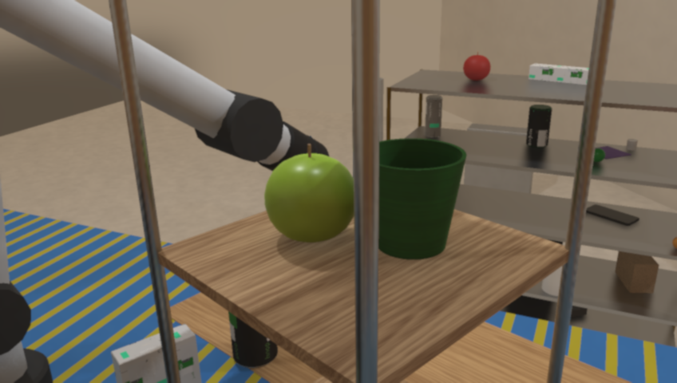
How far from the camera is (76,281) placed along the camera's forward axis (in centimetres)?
88.1

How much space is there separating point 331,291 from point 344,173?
97 millimetres

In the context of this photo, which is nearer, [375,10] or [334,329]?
[375,10]

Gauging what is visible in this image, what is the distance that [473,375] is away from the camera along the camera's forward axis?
66.4 centimetres

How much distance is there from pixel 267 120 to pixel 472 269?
1.111 ft

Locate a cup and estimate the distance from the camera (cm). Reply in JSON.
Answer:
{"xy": [417, 195], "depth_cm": 41.4}

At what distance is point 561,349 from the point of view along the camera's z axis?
1.581 feet

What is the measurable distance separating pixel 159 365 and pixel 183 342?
0.032 meters

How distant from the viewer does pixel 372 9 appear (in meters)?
0.234

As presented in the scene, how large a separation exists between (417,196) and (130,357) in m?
0.365

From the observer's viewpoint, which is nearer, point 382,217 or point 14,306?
point 382,217

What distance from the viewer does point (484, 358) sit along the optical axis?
0.691 m

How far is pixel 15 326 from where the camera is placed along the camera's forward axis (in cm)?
58.9

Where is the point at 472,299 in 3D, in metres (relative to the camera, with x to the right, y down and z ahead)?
(0.088, 0.071, 0.389)

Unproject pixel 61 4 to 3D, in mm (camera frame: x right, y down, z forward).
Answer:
(-256, -173, 546)

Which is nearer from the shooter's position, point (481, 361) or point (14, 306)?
point (14, 306)

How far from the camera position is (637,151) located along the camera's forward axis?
1769mm

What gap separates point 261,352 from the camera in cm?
67.3
